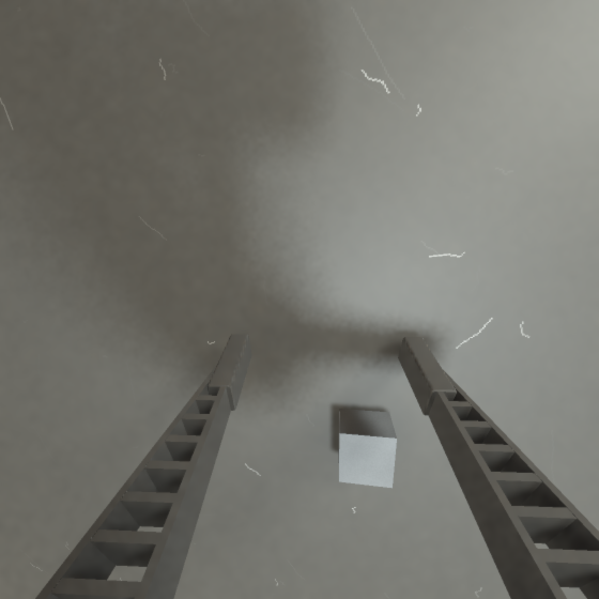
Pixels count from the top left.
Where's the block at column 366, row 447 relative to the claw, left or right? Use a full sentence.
With the gripper as reference, the block at column 366, row 447 sits to the right.
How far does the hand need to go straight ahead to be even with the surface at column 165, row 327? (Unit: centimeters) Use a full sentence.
The approach-axis offset between the TCP and the surface at column 165, row 327 is 2.0 centimeters.
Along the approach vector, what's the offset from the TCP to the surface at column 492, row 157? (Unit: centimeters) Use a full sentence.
The fingertips would draw level with the surface at column 492, row 157 after a forward move of 2.3 centimeters.
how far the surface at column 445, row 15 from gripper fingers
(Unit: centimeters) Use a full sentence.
The straight-line distance between the gripper tips and the surface at column 445, row 15 is 15.9 centimeters.
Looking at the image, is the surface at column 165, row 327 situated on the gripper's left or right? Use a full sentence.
Horizontally, the surface at column 165, row 327 is offset from the gripper to the left.
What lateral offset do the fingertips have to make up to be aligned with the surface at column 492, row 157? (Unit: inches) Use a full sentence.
In the left-right direction, the surface at column 492, row 157 is displaced from the claw by 2.9 inches right.
